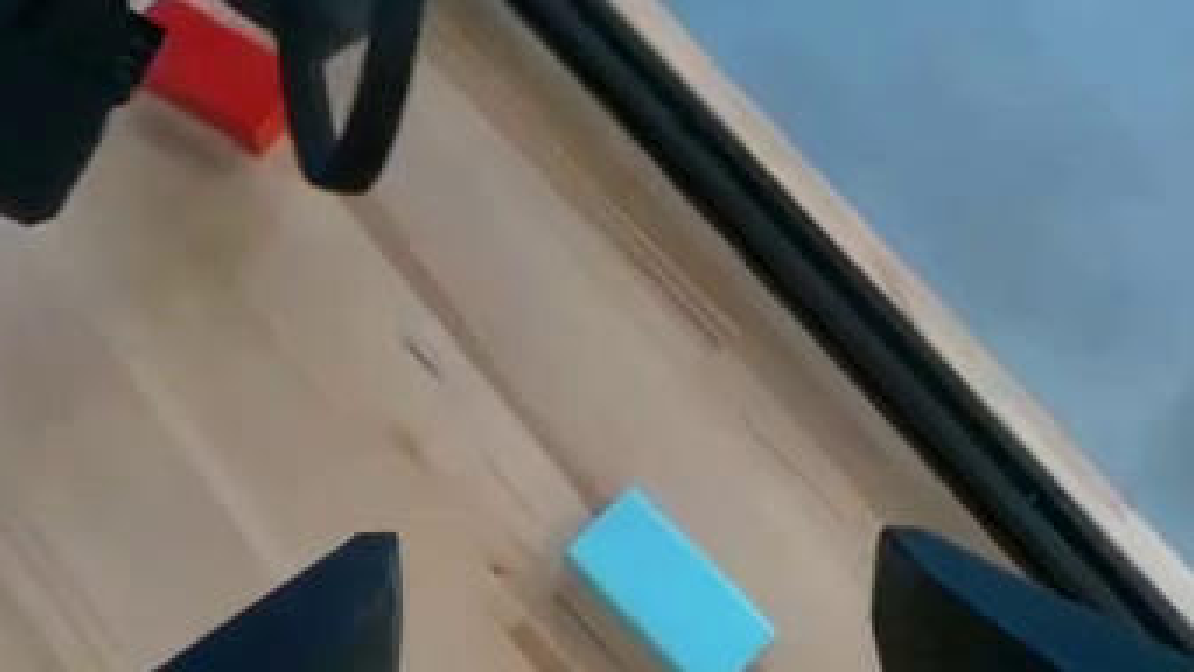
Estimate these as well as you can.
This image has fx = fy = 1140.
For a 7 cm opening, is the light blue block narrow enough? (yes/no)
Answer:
yes
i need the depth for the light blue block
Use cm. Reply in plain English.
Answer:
33.4 cm from the camera.
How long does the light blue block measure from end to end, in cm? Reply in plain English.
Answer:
Somewhere around 6.1 cm.
